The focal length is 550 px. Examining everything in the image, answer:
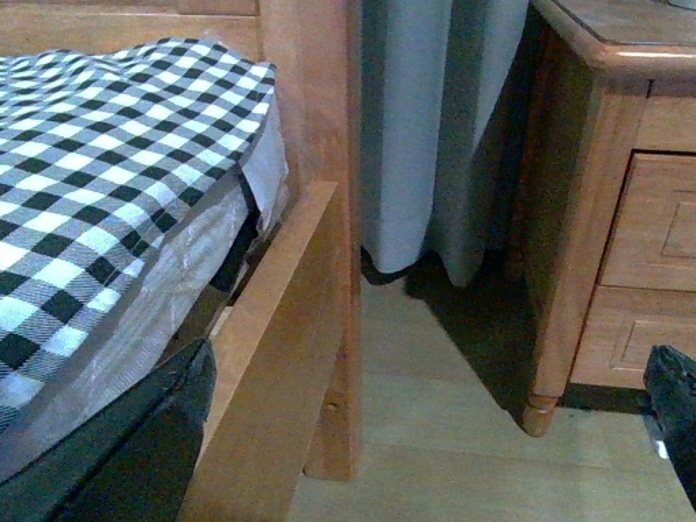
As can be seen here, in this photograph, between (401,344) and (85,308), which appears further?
(401,344)

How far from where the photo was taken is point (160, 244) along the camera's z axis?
0.775 feet

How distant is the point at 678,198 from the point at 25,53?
56.6cm

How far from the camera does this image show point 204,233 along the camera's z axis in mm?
286

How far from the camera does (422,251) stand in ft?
3.20

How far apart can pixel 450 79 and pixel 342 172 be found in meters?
0.46

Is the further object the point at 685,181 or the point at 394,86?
the point at 394,86

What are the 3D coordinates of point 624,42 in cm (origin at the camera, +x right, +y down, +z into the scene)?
(21.6, -17.1, 40.7)

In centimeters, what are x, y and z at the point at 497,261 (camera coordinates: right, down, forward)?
(28.0, 0.0, 100.0)

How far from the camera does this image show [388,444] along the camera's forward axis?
0.69 metres

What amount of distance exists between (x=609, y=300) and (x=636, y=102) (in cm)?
20.8

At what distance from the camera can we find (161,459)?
8.5 centimetres

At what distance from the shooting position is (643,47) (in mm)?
402

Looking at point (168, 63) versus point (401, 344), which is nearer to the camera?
point (168, 63)

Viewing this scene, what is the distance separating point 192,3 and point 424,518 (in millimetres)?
557

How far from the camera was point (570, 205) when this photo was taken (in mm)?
497

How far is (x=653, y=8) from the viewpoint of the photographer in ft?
1.80
